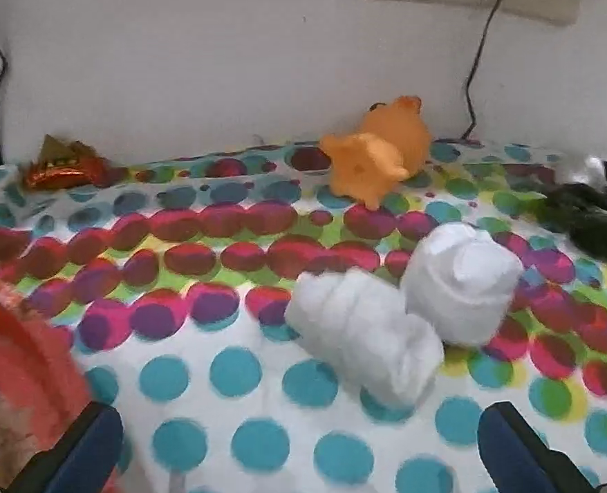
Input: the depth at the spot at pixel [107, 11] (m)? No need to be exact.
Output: 0.23 meters
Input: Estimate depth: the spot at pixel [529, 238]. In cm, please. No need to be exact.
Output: 25 centimeters
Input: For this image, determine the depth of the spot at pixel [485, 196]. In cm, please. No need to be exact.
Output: 27 centimeters
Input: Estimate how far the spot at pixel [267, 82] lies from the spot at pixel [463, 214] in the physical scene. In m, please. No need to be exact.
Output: 0.16 meters
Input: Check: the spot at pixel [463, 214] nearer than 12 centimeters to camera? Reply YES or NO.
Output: NO
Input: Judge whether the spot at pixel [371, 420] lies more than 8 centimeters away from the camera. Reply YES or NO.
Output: YES
